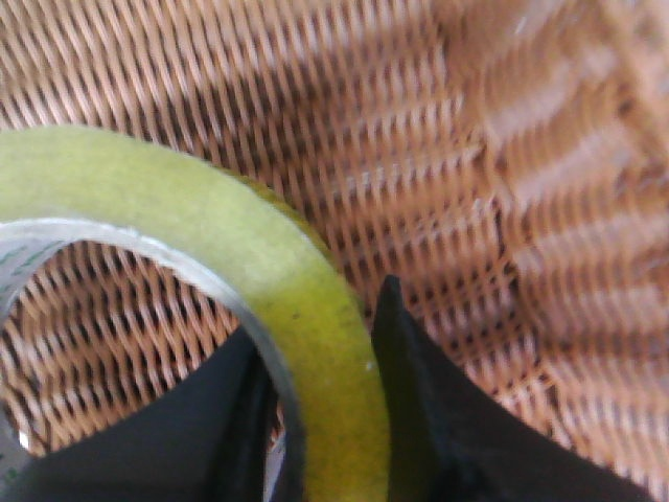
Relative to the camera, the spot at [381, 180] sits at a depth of one hundred seventy-two millimetres.
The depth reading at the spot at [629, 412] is one hundred forty-two millimetres.
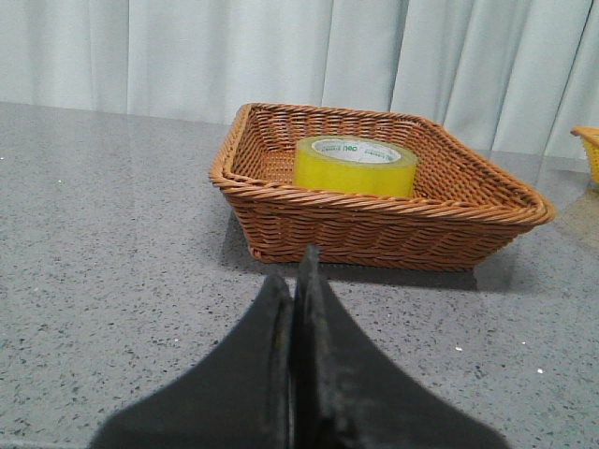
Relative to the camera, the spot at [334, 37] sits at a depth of seven hundred twenty millimetres.
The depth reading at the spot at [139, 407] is sixty-one millimetres.
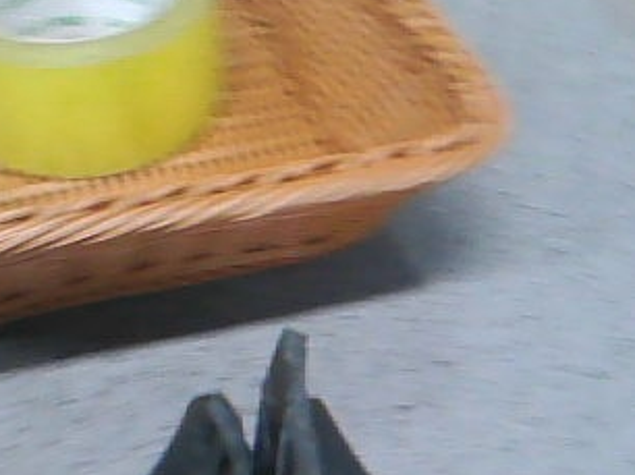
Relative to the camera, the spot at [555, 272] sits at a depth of three hundred sixty-five millimetres.
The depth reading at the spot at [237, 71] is four hundred thirty-five millimetres.
